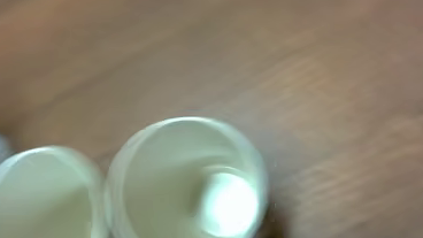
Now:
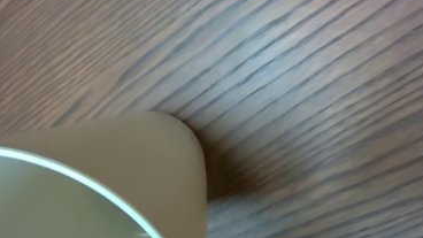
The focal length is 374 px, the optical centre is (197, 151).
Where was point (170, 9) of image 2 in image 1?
[208, 75]
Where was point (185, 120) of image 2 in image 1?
hidden
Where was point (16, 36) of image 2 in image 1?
[104, 86]
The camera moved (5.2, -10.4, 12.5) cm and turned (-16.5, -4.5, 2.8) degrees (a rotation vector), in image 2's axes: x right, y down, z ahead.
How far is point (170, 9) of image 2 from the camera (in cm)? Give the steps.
Same point in image 1: (208, 75)
Lens distortion: small
Corrected for the turn = (208, 75) rotated by (16.5, 4.5, -2.8) degrees = (234, -50)
Shift in x = 234 - 170 = 64 px
Pixels from centre = 234 - 197 = 37 px
Depth = (focal length × move right - pixels from centre × move ahead) / shift = (374 × 5.2 - 37 × 12.5) / 64 = (1944.8 - 462.5) / 64 = 1482.3 / 64 = 23.2 cm
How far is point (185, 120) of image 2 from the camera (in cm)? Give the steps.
Same point in image 1: hidden, so can't triangulate
Depth by eye ≈ 24.3 cm
